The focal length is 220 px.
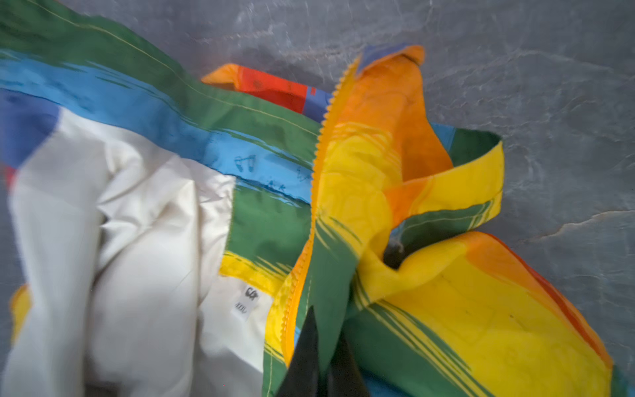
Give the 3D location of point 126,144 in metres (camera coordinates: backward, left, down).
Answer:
(-0.143, 0.125, -0.028)

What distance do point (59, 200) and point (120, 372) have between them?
12.0 centimetres

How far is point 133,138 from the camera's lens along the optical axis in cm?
14.5

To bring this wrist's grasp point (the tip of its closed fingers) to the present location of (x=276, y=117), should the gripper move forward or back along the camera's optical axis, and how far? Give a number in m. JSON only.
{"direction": "forward", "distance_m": 0.066}

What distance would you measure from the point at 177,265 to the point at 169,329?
45mm

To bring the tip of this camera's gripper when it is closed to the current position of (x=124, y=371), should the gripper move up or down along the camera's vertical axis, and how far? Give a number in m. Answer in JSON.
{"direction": "down", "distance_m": 0.070}

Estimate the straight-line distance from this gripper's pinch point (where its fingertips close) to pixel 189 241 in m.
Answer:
0.120

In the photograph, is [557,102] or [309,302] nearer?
[309,302]

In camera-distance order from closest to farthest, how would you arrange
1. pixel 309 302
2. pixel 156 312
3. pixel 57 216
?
pixel 309 302
pixel 57 216
pixel 156 312

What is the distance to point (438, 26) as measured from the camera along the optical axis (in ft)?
0.521

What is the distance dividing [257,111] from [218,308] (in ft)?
0.474

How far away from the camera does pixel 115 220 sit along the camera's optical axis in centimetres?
14.7

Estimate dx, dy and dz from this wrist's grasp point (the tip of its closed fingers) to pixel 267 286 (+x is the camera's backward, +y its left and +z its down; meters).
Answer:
(-0.069, 0.038, 0.014)

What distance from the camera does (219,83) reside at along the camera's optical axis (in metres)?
0.180

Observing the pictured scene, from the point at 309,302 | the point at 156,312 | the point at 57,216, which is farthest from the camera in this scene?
the point at 156,312

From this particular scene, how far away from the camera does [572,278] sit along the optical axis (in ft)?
0.470

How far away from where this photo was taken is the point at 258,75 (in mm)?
168

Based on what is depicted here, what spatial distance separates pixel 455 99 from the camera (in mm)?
157

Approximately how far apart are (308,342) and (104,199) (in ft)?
0.537

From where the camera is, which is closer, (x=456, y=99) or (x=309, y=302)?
(x=309, y=302)

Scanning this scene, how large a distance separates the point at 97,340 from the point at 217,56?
0.225 metres

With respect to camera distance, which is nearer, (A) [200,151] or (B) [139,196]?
(B) [139,196]

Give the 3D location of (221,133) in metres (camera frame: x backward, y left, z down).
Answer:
(-0.168, 0.075, -0.041)

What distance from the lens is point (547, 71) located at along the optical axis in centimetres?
14.4

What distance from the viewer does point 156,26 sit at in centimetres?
21.7

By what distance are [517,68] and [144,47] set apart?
0.826ft

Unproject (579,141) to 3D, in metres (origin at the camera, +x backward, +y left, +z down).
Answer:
(-0.141, -0.164, -0.030)
